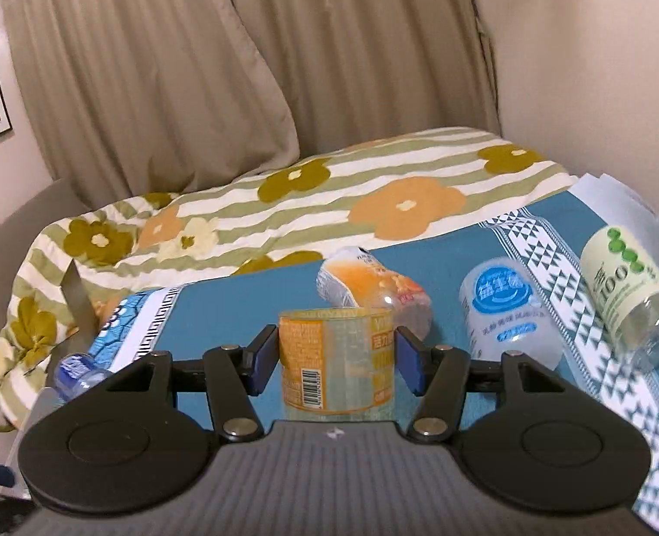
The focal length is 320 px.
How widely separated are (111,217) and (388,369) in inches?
60.12

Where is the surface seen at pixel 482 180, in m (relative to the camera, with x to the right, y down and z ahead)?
(0.407, -0.232, 0.773)

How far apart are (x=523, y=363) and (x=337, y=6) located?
142.7 cm

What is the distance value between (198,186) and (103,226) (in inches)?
20.58

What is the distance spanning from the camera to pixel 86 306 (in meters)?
0.707

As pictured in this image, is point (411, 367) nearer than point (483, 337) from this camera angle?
Yes

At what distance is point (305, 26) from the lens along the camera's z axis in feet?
3.418

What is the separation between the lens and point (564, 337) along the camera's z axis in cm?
19.7

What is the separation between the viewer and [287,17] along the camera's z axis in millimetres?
1020

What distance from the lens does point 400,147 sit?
105.0 cm

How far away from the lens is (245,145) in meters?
1.306

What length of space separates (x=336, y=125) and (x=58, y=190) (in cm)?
145.4

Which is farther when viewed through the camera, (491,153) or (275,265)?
(491,153)

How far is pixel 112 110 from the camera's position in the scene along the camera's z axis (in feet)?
3.772

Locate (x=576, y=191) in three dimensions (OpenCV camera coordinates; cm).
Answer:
(32.5, -9.7, 32.6)

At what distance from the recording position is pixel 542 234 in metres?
0.292

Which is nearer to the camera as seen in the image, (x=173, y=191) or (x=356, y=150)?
(x=356, y=150)

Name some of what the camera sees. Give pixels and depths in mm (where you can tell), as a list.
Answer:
- green-labelled cup (624, 282)
- white-and-blue cup (505, 310): 172 mm
- yellow-orange label (336, 362): 119 mm
